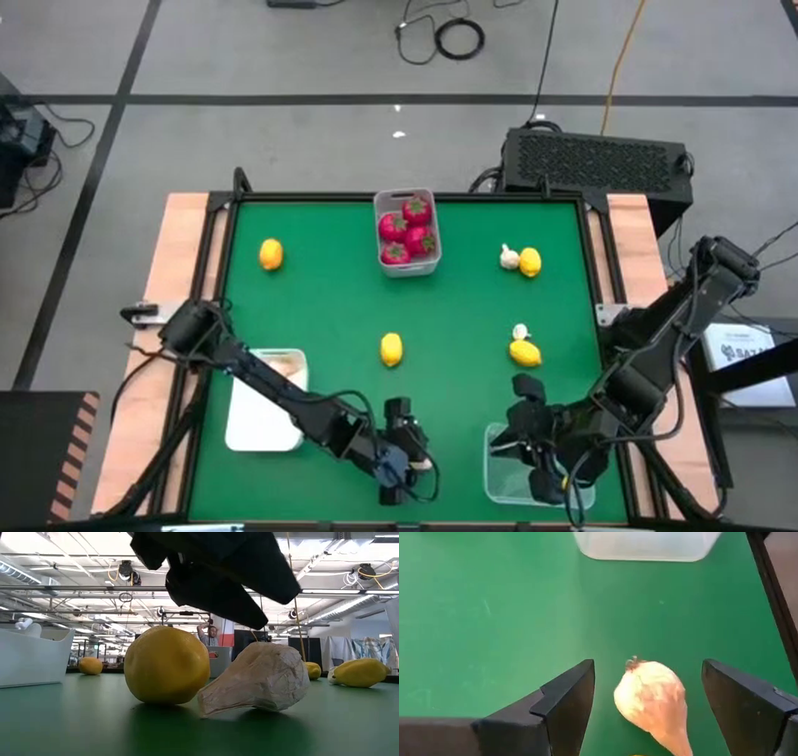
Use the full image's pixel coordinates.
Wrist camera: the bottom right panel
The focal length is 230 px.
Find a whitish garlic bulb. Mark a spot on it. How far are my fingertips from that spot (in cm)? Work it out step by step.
Where the fingertips would meet: at (648, 673), depth ≈ 11.0 cm
Whitish garlic bulb: at (651, 704), depth ≈ 12.1 cm
Forward = object depth - fingertip depth = 12.1 - 11.0 = 1.1 cm
Right of the fingertips ≈ 0.3 cm
Down from the fingertips ≈ 1.8 cm
Straight-line distance = √(forward² + right² + down²) = √(1.1² + 0.3² + 1.8²) = 2.1 cm
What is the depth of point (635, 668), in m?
0.136
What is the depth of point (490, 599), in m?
0.191
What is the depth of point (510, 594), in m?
0.193
